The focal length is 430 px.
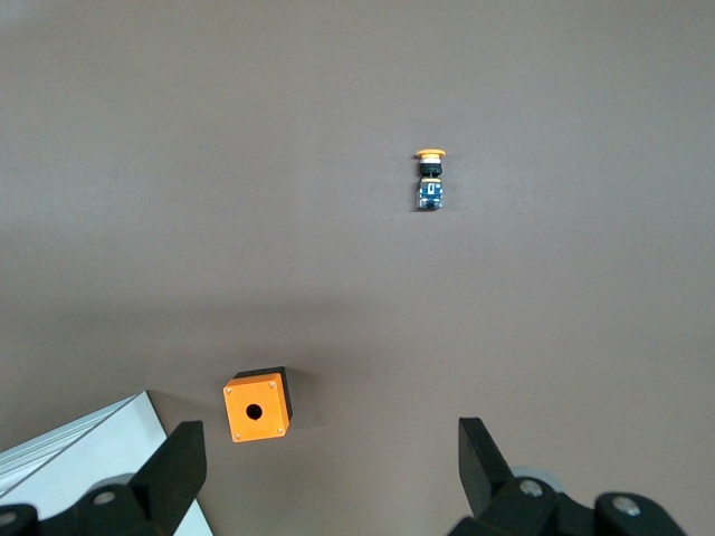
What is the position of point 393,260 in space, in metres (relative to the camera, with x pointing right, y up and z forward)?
(0.047, 0.013, 0.611)

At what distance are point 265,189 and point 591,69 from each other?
0.47m

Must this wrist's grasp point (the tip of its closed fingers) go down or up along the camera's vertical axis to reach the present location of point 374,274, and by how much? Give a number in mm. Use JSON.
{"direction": "up", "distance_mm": 54}

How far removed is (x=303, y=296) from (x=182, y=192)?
0.740ft

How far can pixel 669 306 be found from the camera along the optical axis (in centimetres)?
60.6

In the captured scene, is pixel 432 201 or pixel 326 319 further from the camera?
pixel 326 319

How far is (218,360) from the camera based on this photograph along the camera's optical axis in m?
0.63

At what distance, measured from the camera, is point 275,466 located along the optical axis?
64.3 centimetres

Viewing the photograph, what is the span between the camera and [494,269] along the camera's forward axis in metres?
0.61

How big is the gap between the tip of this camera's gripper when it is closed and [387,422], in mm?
499

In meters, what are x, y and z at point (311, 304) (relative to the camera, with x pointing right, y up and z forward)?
(-0.070, -0.049, 0.620)

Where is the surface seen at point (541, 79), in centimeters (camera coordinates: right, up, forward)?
(24.6, 25.8, 58.3)

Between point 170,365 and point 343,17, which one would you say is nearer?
point 343,17

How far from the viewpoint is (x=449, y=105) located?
0.59 meters

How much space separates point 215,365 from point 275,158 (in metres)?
0.31

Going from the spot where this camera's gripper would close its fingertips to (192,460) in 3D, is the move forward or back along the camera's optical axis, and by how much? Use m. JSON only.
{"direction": "back", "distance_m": 0.024}

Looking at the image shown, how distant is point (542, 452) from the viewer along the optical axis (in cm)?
63.0

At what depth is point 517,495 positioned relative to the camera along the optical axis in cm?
10.2

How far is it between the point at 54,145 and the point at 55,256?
6.21 inches

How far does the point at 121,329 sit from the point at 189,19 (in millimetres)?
449

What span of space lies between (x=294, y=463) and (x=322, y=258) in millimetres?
310

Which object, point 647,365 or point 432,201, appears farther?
point 647,365

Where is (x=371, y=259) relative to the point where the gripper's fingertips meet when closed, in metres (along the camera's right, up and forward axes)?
(0.027, 0.074, 0.448)

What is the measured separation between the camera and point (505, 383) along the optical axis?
62.2cm

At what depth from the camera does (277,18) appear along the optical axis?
1.917ft
